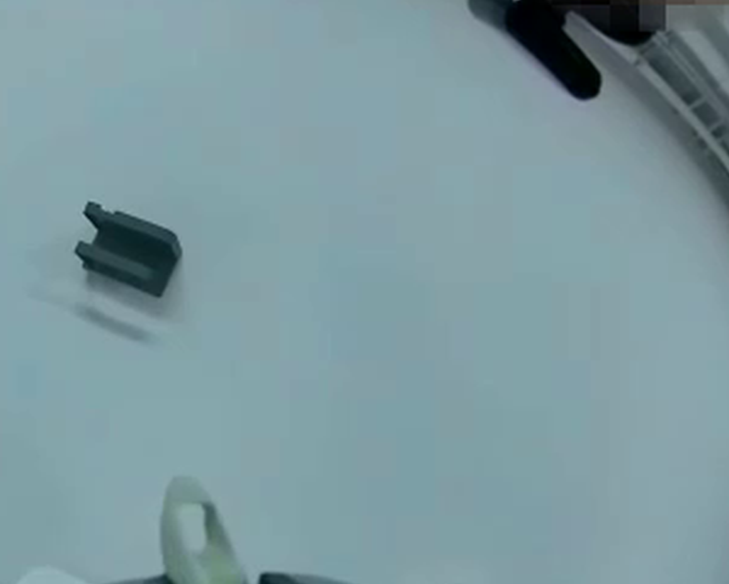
What's the camera's distance to pixel 370,512?
(A) 414 mm (B) 636 mm
Answer: B
What's the camera depth reading for pixel 297,456?
(A) 406 mm (B) 610 mm
Answer: B
Calculate the distance from pixel 297,456 to pixel 419,543.
(A) 322 mm (B) 516 mm
Answer: A
What's the length of the vector from pixel 535,541 to pixel 47,536?
(A) 588 mm (B) 322 mm (C) 1073 mm (D) 177 mm
Answer: C
Tell me how far into the scene pixel 47,536 sits, measured from the camera.
(A) 569 mm (B) 390 mm
Answer: B
Which is farther from the spot the photo was taken from, pixel 64,261 or pixel 37,441?
(A) pixel 37,441 (B) pixel 64,261
Answer: B
What is the distance between the camera and pixel 535,541?
(A) 764 mm (B) 1642 mm
Answer: A
